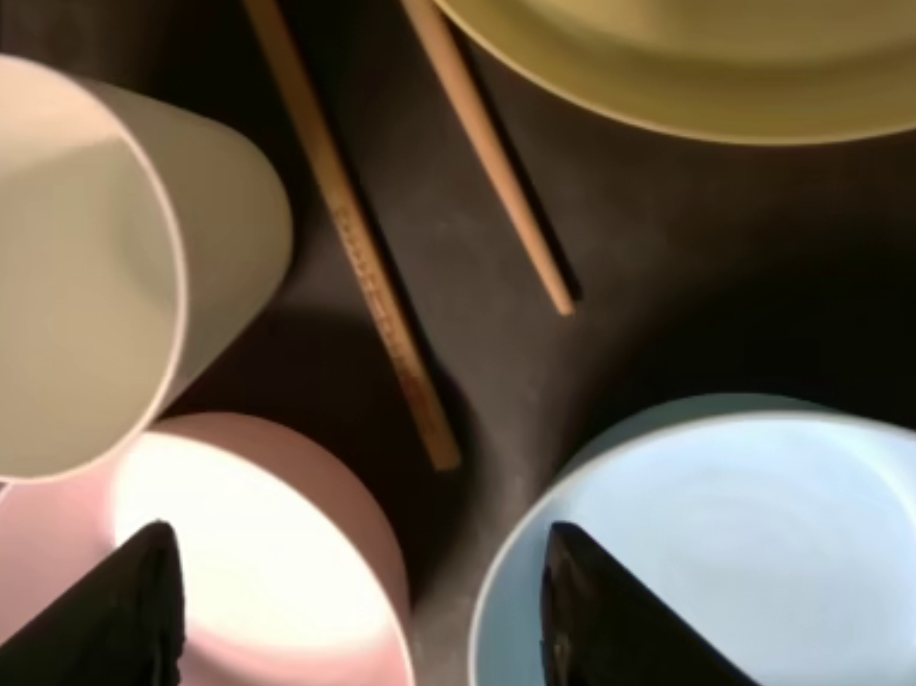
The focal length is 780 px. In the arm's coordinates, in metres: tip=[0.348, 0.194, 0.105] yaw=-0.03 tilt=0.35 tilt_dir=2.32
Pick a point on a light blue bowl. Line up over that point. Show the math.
Light blue bowl: at (883, 576)
Going straight down, the gripper lands at: (462, 364)
Gap right in the picture: about 0.100 m
Gap up in the picture: about -0.043 m
Picture right, in the arm's axes = (cos(yaw), sin(yaw)) = (cos(-0.03), sin(-0.03)) = (1.000, -0.030)
Picture up, in the arm's axes = (-sin(yaw), cos(yaw)) = (0.030, 1.000)
Move = gap right * picture right + gap up * picture up = 0.100 * (1.000, -0.030) + (-0.043) * (0.030, 1.000) = (0.099, -0.046) m
New position = tip + move = (0.348, 0.194) + (0.099, -0.046) = (0.447, 0.148) m
Length of the move = sqrt(0.099^2 + (-0.046)^2) = 0.109 m
Lined up to begin with (within 0.02 m)? 0.109 >= 0.02, so no
